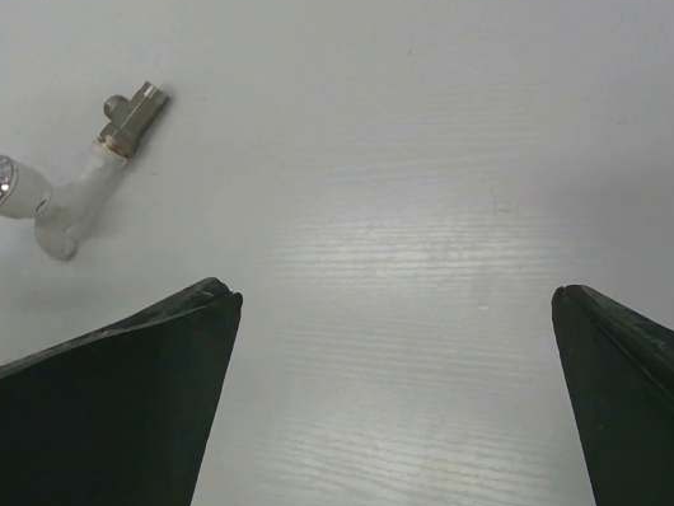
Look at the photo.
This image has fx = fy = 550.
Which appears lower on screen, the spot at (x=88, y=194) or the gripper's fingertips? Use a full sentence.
The gripper's fingertips are lower in the image.
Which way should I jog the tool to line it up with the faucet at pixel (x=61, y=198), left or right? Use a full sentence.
From the hand's current position, the faucet at pixel (x=61, y=198) is to the left.
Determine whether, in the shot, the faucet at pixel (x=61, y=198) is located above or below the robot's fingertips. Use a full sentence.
In the shot, the faucet at pixel (x=61, y=198) is above the robot's fingertips.
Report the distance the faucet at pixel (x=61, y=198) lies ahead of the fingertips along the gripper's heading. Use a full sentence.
Along the gripper's pointing direction, the faucet at pixel (x=61, y=198) lies ahead of the fingertips by 202 millimeters.
